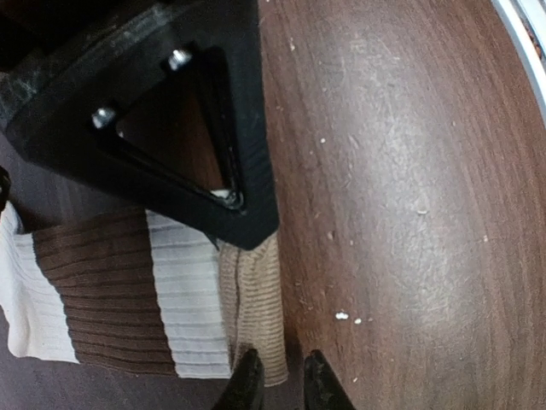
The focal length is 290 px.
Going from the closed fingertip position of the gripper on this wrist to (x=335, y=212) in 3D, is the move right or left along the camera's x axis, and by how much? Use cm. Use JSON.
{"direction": "right", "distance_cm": 2.0}

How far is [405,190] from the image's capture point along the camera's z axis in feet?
0.34

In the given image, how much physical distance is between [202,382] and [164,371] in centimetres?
1.9

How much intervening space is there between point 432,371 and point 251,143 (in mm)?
121

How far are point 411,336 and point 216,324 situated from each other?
82 millimetres

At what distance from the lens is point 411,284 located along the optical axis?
0.343 ft

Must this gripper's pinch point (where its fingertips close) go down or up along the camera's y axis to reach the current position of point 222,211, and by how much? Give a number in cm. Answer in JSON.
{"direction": "up", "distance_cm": 5.4}

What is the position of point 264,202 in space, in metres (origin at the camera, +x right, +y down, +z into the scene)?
(-0.005, -0.004, 0.091)

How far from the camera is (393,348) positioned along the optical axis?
10.5 centimetres

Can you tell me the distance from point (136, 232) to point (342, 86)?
0.10 meters

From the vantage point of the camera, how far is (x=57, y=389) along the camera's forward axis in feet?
0.40

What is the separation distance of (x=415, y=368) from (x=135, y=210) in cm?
14.0

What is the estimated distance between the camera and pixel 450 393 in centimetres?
10.3

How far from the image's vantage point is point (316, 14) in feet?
0.34

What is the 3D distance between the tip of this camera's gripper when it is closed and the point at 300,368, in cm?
2.1

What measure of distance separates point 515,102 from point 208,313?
6.67 inches

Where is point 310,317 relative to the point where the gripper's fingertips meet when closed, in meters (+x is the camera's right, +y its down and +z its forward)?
(0.011, -0.012, 0.015)

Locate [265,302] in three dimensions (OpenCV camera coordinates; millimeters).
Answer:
(-6, 33, 104)

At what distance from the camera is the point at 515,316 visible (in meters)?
0.10

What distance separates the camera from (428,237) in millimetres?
103

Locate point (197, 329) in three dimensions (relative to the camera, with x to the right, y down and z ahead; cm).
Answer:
(-3.5, 4.9, 11.2)

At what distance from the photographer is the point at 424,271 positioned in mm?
104
